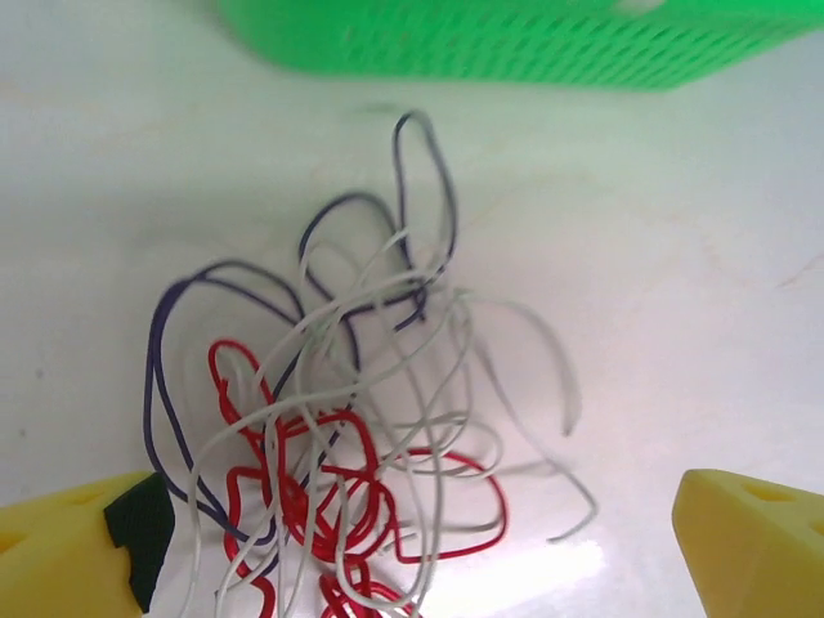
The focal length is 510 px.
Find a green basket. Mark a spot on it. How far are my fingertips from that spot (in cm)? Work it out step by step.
Where the fingertips would meet: at (421, 496), depth: about 9.4 cm
Green basket: at (625, 44), depth: about 15.1 cm
Forward = object depth - fingertip depth = 15.1 - 9.4 = 5.7 cm
Right of the fingertips: about 6.2 cm
Down from the fingertips: about -11.4 cm
Total distance = sqrt(forward^2 + right^2 + down^2) = sqrt(5.7^2 + 6.2^2 + (-11.4)^2) = 14.2 cm
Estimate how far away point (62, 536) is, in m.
0.07
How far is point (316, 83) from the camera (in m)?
0.17
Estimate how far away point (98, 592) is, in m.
0.08
